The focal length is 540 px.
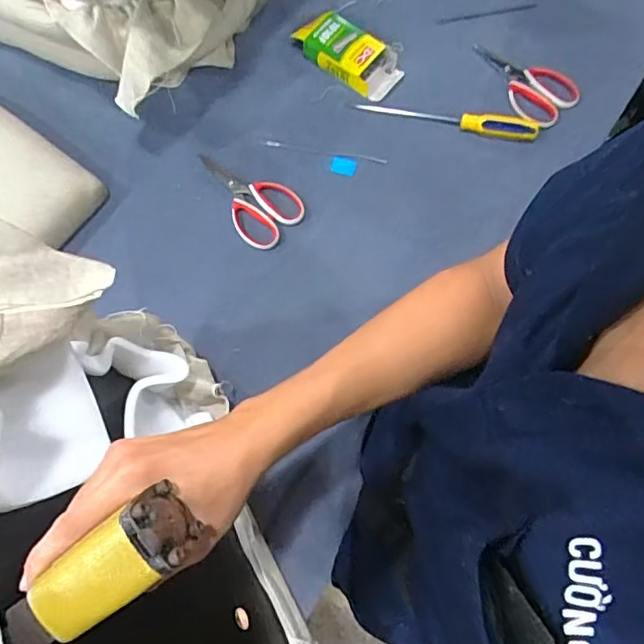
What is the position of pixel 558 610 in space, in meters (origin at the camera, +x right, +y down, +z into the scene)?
(0.080, 0.098, 0.188)

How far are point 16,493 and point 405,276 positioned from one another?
55.4cm

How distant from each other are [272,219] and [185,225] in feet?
0.427

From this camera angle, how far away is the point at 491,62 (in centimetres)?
86.4

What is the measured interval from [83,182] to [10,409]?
44.2cm

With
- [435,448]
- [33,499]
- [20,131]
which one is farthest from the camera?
[20,131]

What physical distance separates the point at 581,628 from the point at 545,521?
1.54 inches

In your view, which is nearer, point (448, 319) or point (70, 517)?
point (70, 517)

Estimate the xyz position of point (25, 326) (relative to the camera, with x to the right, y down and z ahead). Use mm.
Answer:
(-221, 3, 395)

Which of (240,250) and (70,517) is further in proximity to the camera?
(240,250)

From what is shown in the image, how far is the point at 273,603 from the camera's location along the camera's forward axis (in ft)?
1.961

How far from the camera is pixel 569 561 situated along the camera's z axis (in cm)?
19.6

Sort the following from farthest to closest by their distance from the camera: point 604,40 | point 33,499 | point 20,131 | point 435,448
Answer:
1. point 604,40
2. point 20,131
3. point 33,499
4. point 435,448

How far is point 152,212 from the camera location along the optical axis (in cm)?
79.4

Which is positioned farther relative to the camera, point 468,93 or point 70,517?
point 468,93

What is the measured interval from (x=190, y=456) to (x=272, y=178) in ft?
1.831

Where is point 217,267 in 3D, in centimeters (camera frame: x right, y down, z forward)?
(-15.3, -8.1, 78.6)

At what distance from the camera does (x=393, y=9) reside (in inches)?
35.19

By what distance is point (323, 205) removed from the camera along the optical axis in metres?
0.801

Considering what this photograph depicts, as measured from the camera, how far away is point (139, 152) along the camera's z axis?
2.702 feet

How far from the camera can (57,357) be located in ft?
1.505

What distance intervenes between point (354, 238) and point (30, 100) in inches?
21.71

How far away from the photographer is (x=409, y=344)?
1.361ft
